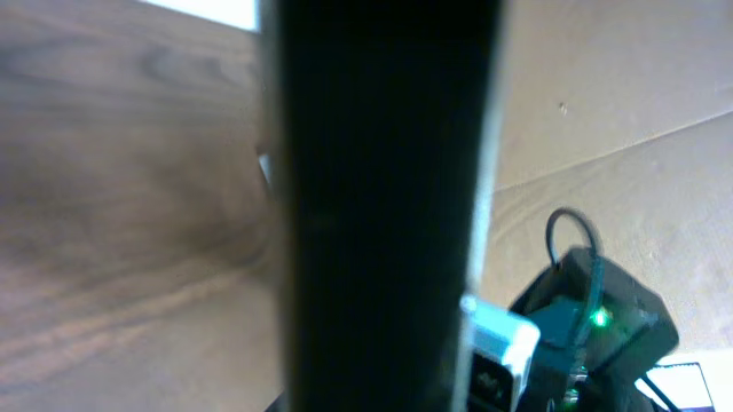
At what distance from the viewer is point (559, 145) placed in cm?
72.4

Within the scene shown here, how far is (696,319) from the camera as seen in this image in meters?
0.667

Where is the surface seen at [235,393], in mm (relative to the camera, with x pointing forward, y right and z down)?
(376, -136, 190)

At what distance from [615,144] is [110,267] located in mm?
781

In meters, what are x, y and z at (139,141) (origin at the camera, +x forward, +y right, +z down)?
(0.375, -0.234, -0.066)

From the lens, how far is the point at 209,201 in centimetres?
42.1

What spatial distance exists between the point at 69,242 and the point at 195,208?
121mm

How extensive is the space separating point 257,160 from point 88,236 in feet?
0.749

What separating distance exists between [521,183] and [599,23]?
31.4cm

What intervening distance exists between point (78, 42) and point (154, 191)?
158 mm

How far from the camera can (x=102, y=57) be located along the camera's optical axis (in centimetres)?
37.0

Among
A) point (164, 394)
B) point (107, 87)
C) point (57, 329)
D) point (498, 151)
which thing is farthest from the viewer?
point (498, 151)

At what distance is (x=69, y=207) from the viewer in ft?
1.007

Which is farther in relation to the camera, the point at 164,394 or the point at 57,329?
the point at 164,394

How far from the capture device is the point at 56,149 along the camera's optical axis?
312 mm

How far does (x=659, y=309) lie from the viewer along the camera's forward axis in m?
0.202

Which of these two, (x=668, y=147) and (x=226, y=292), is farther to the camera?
(x=668, y=147)

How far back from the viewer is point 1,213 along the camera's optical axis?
0.271 m

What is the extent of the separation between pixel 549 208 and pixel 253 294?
1.988ft

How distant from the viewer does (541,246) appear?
2.551 feet

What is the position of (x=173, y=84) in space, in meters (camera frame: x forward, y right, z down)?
(0.431, -0.229, -0.143)

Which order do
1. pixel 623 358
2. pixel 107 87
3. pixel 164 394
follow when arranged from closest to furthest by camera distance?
pixel 623 358, pixel 164 394, pixel 107 87

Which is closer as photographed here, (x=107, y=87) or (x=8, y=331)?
(x=8, y=331)
